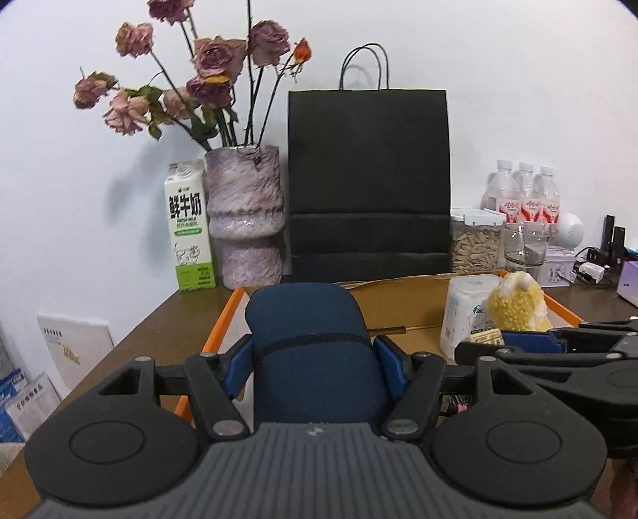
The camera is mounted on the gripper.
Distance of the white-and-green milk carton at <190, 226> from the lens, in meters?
0.49
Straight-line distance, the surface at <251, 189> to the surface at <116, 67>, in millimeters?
534
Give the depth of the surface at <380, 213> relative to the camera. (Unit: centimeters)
45
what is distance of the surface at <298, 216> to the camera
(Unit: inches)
18
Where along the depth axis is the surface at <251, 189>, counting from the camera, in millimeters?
443
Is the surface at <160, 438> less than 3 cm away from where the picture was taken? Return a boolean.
false
